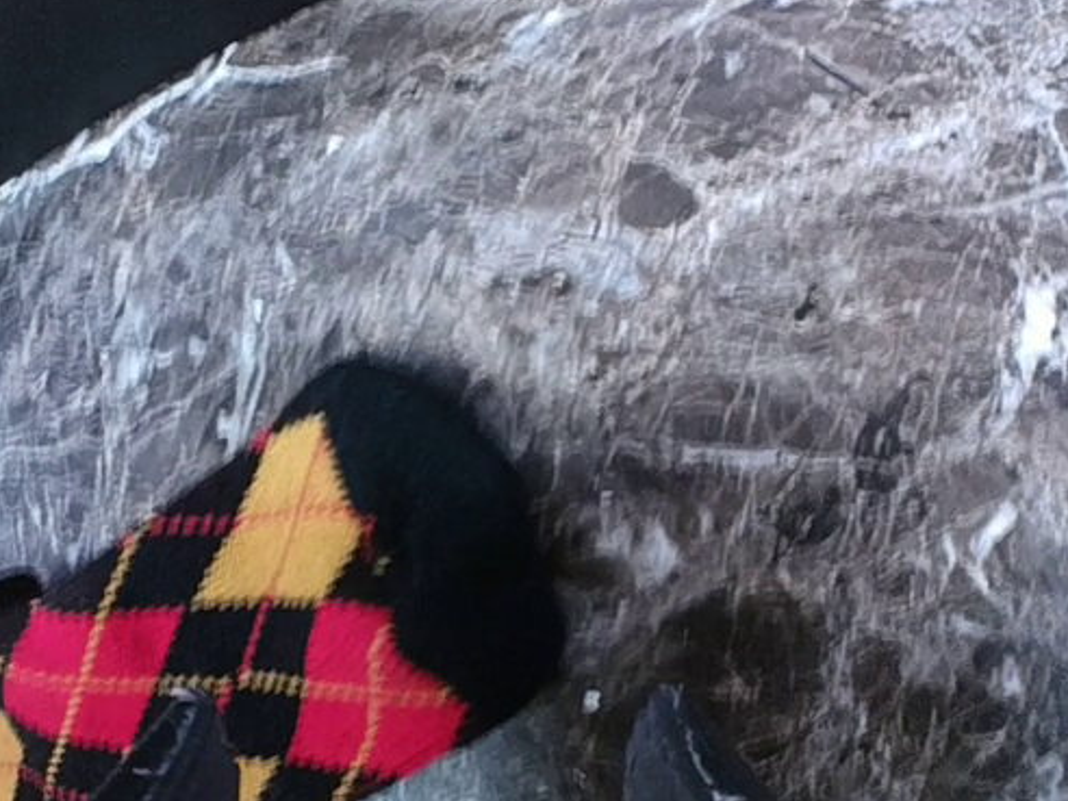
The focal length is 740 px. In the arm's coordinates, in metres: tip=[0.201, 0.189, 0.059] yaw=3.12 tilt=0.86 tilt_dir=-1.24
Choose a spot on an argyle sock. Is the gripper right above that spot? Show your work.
Argyle sock: at (344, 587)
Spot straight below the gripper: (546, 693)
Error right in the image ≈ -0.036 m
Error up in the image ≈ 0.019 m
Image right, in the arm's axes = (cos(yaw), sin(yaw)) = (cos(3.12), sin(3.12)) = (-1.000, 0.022)
Image up, in the arm's axes = (-sin(yaw), cos(yaw)) = (-0.022, -1.000)
Move = error right · image right + error up · image up = -0.036 · (-1.000, 0.022) + 0.019 · (-0.022, -1.000) = (0.036, -0.020) m
Goal = tip + move = (0.201, 0.189) + (0.036, -0.020) = (0.237, 0.169) m
Length of the move = √(0.036² + (-0.020)²) = 0.041 m
Lined up (within 0.02 m)? 0.041 ≥ 0.02, so no
